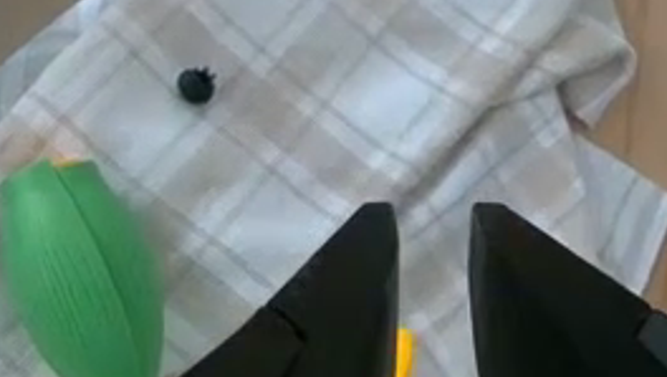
Quick sanity check: the spot at pixel column 516, row 110 more than 87 cm out from the camera?
No
Estimate how far from the lens the spot at pixel column 665, row 226 is. A rough figure will do.
The spot at pixel column 665, row 226 lies at roughly 40 cm from the camera.
i need the depth for the spot at pixel column 51, row 201
A rough figure will do.
The spot at pixel column 51, row 201 has a depth from the camera of 28 cm.
